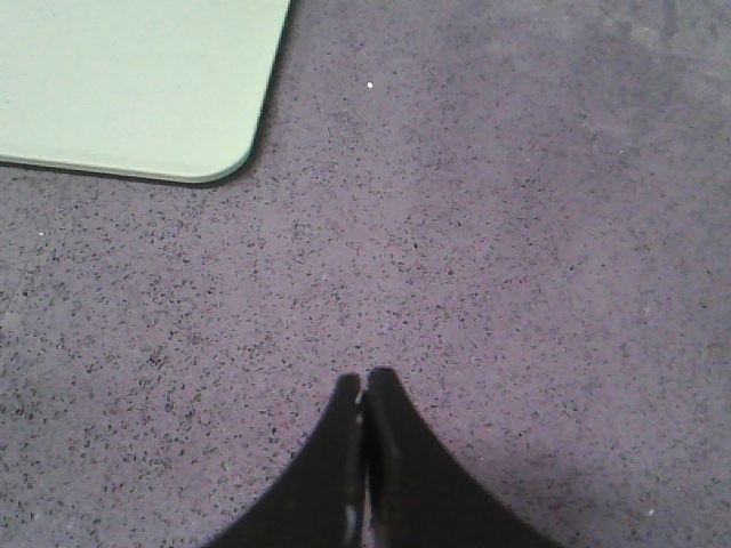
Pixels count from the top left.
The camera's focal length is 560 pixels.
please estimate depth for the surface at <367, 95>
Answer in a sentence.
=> The distance from the camera to the surface at <367, 95> comes out to 0.404 m.
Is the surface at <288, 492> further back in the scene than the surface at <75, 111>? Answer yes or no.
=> No.
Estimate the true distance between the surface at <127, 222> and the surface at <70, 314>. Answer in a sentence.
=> Going straight from the surface at <127, 222> to the surface at <70, 314> covers 0.063 m.
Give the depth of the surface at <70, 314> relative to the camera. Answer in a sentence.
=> Seen from the camera, the surface at <70, 314> lies at a depth of 0.297 m.
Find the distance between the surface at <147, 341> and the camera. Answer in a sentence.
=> The surface at <147, 341> has a depth from the camera of 0.292 m.
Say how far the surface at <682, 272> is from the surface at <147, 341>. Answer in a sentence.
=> The estimated distance from the surface at <147, 341> to the surface at <682, 272> is 0.308 m.
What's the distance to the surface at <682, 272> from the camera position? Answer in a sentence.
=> The distance between the lens and the surface at <682, 272> is 0.340 m.
